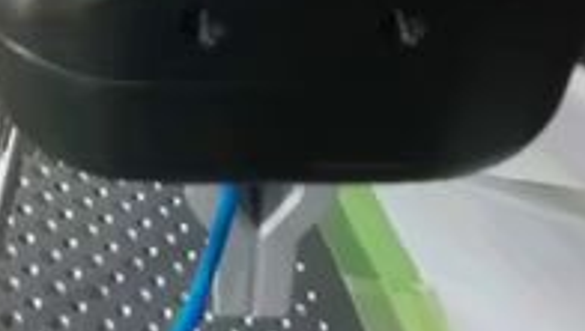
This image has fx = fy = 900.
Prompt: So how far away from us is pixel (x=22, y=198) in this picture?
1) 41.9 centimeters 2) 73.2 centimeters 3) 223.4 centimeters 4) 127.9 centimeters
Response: 1

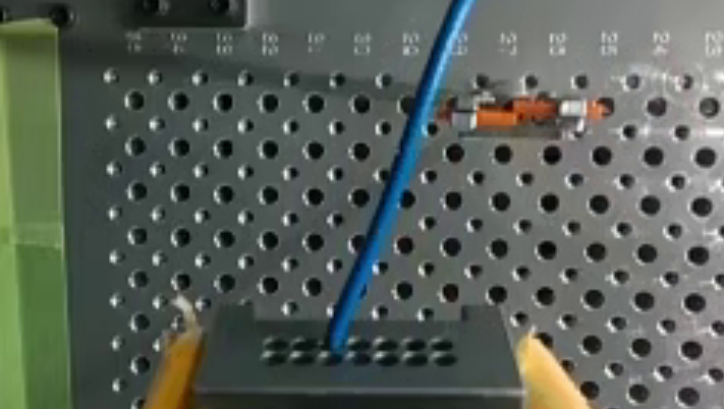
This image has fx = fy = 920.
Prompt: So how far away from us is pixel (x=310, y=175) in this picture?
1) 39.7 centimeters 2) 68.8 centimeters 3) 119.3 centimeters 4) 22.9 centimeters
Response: 1

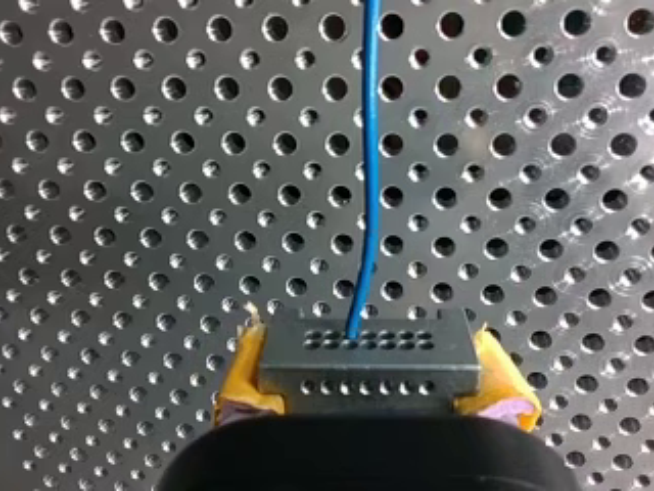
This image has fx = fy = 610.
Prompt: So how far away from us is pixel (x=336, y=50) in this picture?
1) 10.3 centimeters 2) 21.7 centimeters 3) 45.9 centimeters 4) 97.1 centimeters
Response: 2

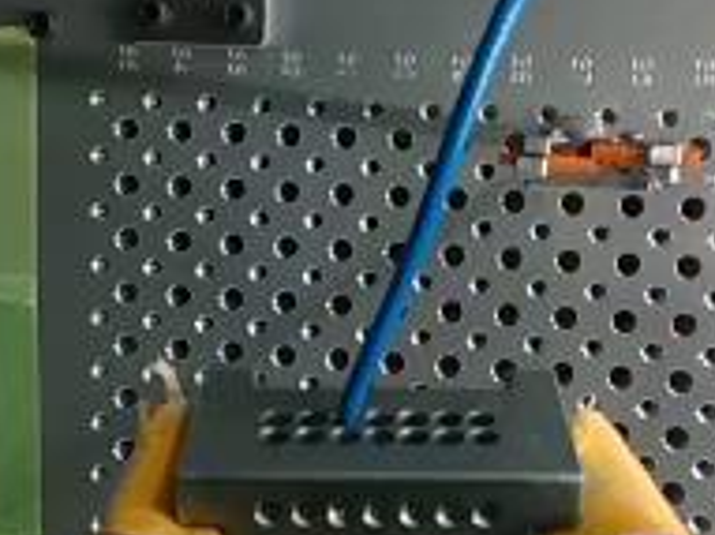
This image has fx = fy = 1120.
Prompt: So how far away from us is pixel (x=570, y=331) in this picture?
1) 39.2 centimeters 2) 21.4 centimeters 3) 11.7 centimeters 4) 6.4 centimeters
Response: 1

